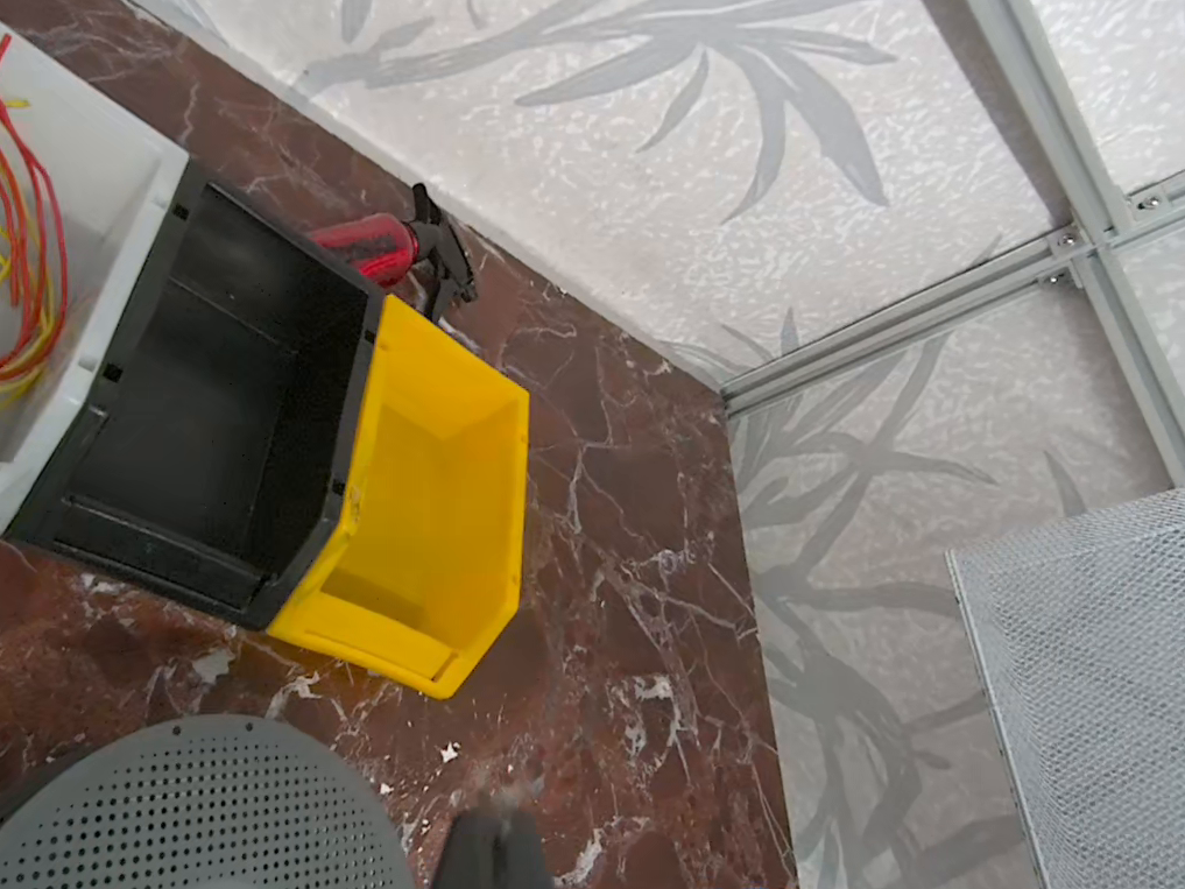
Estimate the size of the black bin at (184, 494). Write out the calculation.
True span ≈ 18.2 cm
Edge pixels: (143, 584), (312, 244)
Span in the image = √((312 − 143)² + (584 − 244)²) = 380 px
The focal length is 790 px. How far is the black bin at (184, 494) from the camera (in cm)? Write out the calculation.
Depth = focal length × true span ÷ span in the image = 790 × 18.2 ÷ 380 = 37.8 cm
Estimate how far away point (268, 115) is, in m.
0.55
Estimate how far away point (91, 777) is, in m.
0.28
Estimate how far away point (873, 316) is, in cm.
85.6
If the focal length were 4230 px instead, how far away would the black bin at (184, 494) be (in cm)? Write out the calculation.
Depth = focal length × true span ÷ span in the image = 4230 × 18.2 ÷ 380 = 202.6 cm
